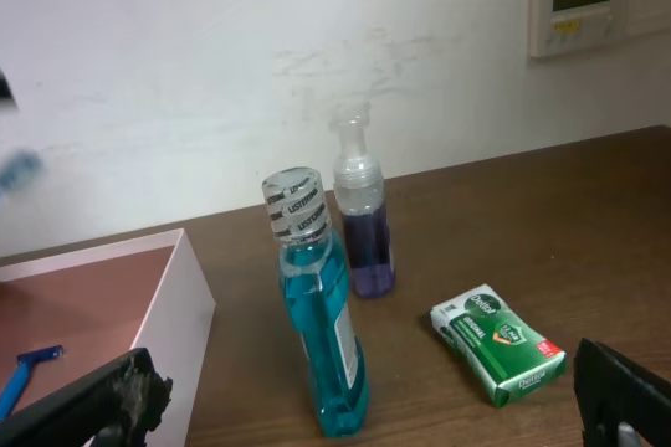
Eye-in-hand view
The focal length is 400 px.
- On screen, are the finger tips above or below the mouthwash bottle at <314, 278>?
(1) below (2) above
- 1
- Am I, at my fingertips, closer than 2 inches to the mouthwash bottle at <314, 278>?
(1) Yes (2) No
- 2
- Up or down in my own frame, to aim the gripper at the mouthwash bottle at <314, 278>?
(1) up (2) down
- 2
